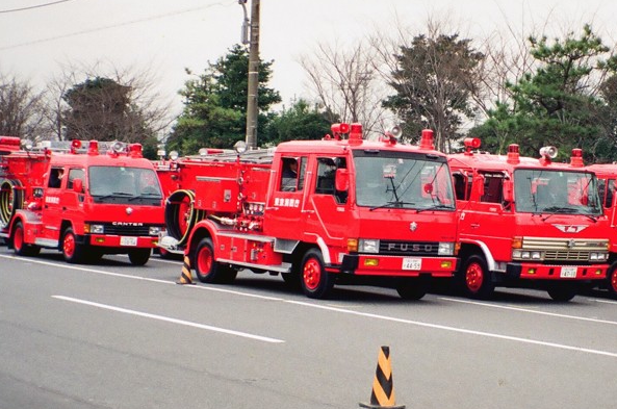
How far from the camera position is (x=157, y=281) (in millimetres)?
19683

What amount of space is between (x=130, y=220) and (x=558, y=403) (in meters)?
15.5

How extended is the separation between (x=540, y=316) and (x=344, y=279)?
320 cm

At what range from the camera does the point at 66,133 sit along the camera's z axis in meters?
54.8

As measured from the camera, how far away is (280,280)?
71.5 ft

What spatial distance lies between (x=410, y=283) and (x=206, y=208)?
4.50 m

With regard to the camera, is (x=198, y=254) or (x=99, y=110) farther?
(x=99, y=110)

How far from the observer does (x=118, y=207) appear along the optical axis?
2312cm

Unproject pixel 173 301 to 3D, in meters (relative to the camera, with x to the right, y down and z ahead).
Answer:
(-2.02, 1.45, 16.01)

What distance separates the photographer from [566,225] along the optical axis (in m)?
18.3

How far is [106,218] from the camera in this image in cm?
2296

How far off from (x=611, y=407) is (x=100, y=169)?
54.6 feet

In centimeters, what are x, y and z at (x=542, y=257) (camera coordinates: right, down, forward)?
(398, 90, 1826)

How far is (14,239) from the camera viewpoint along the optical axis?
26031mm

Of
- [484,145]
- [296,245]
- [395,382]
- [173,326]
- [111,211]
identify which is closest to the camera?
[395,382]

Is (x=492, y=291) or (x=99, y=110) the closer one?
(x=492, y=291)

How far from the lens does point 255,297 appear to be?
57.1 feet

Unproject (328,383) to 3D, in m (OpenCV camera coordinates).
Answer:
(0.17, 1.58, 9.45)

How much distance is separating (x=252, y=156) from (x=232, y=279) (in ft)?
7.68

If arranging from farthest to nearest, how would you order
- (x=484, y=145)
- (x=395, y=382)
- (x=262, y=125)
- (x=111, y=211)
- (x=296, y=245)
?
(x=262, y=125)
(x=484, y=145)
(x=111, y=211)
(x=296, y=245)
(x=395, y=382)

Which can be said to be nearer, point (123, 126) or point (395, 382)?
point (395, 382)

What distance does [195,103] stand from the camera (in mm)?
53042

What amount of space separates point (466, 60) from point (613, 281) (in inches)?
722
